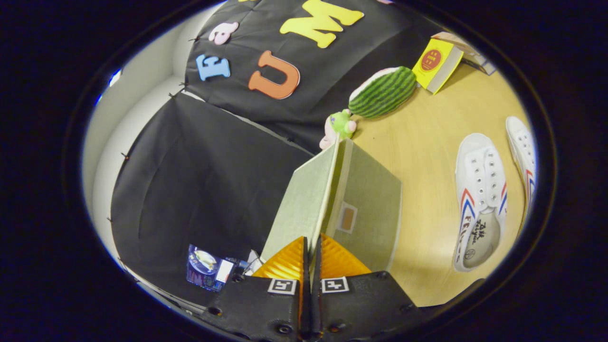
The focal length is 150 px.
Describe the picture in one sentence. A fisheye view shows a gripper at a pale green box on a wooden table, with white sneakers, a watermelon-like plush, a yellow book-like object and colorful letters on black fabric around it.
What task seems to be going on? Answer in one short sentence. The gripper seems to be grasping or handling a pale green box on a table.
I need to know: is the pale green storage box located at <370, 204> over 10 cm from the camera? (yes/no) Yes
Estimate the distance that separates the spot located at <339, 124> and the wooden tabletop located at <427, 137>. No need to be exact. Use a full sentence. From the spot located at <339, 124> to the wooden tabletop located at <427, 137> it is 35 cm.
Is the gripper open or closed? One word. Closed
